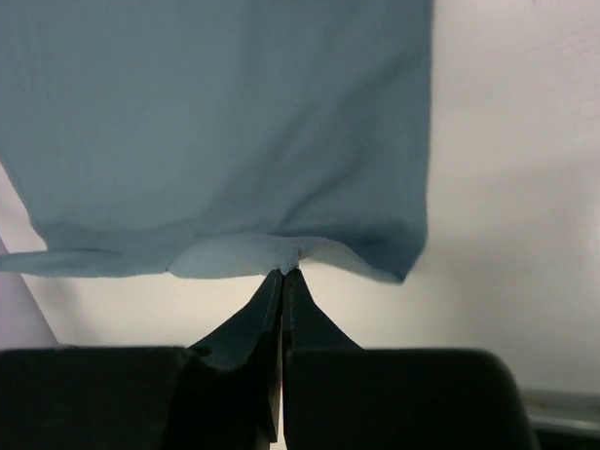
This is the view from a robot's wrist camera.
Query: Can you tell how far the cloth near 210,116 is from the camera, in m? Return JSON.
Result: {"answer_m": 0.325}
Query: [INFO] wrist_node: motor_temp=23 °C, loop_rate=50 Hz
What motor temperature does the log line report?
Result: 23 °C
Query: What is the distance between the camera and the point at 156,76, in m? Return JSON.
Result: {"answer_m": 0.342}
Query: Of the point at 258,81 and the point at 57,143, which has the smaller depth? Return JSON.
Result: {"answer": "point at 258,81"}
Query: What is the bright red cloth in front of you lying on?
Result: The cloth is blue-grey rather than bright red, and it is lying on a pale surface.
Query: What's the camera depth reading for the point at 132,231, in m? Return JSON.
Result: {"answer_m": 0.448}
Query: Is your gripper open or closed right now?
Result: Closed, with the fingertips together
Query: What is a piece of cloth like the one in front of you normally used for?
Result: A piece of cloth like this is normally used for wiping, drying or covering things.
